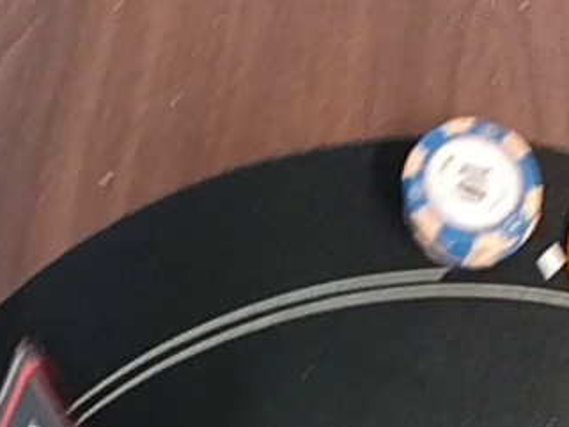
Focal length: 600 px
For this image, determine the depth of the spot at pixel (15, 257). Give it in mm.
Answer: 203 millimeters
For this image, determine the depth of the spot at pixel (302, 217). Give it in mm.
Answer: 189 millimeters
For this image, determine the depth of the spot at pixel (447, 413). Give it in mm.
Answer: 165 millimeters
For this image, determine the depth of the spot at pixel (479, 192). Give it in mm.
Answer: 166 millimeters
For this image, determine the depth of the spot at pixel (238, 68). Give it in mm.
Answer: 213 millimeters
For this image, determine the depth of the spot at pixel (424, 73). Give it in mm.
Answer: 202 millimeters
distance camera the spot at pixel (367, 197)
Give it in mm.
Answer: 188 millimeters
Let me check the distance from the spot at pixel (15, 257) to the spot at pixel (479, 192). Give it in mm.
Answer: 160 millimeters
